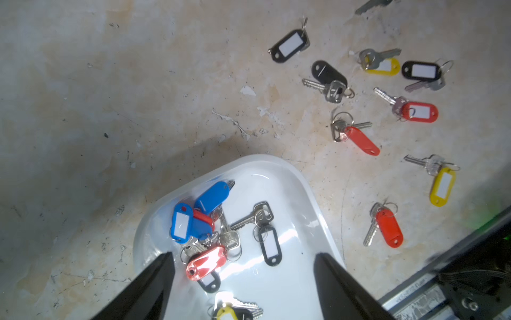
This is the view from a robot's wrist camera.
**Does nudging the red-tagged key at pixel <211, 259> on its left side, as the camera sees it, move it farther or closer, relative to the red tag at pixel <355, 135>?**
closer

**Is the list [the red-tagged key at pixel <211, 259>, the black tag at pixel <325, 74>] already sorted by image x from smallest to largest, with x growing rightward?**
yes

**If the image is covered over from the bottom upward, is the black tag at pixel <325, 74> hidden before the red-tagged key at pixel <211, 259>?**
no

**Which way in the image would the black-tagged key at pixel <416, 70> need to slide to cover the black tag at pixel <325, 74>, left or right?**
left

